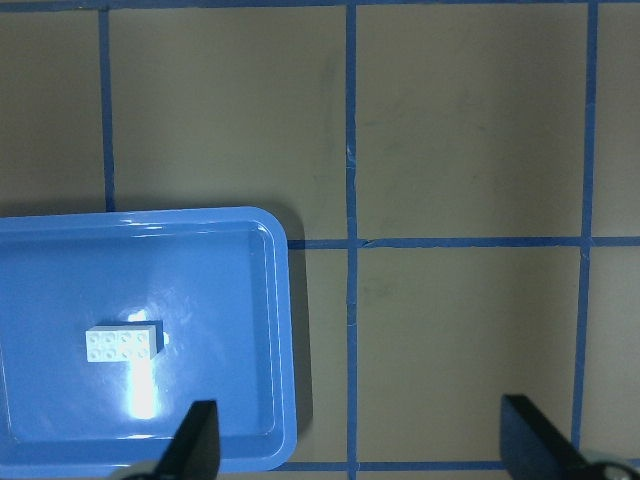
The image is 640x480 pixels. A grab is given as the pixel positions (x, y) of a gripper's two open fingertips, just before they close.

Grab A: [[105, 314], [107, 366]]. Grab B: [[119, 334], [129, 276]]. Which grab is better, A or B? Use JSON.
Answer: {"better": "A", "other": "finger_hits_object"}

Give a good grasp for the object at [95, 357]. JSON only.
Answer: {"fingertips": [[123, 314], [126, 365]]}

